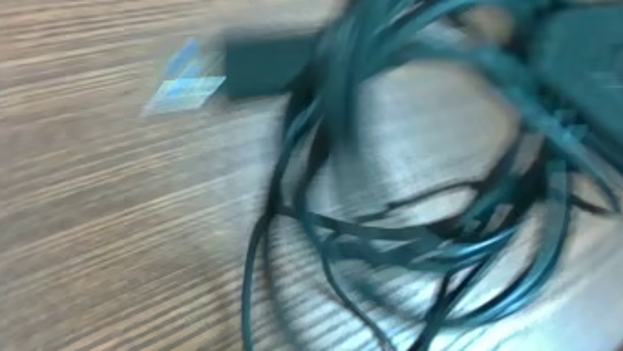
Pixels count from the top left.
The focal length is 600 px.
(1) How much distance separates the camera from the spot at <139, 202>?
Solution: 284 millimeters.
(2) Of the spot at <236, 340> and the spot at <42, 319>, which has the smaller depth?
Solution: The spot at <42, 319>.
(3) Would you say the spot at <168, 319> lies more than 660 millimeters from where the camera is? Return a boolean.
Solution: False
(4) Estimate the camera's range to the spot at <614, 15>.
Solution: 133 millimeters.
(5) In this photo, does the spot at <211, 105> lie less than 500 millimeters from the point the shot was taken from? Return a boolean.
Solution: True
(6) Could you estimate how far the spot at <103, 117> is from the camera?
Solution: 280 millimeters.
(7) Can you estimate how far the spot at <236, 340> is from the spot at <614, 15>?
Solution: 233 millimeters.
